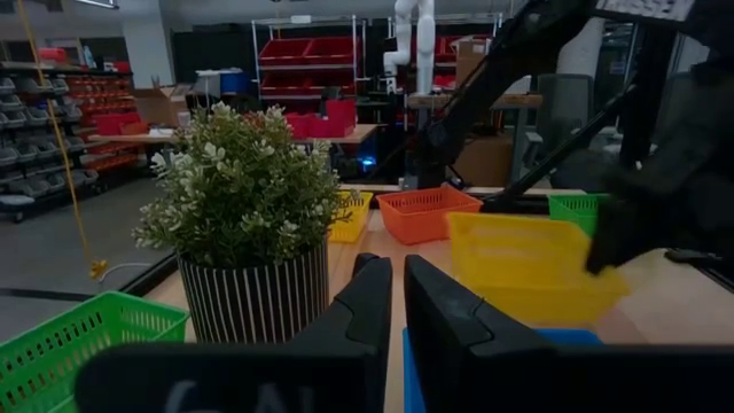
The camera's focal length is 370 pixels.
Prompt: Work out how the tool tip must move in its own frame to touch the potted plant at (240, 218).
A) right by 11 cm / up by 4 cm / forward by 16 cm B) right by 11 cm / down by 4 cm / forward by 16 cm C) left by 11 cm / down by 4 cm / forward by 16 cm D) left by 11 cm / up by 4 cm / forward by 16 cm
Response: C) left by 11 cm / down by 4 cm / forward by 16 cm

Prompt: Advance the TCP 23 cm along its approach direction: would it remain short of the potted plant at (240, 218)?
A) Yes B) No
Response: B) No

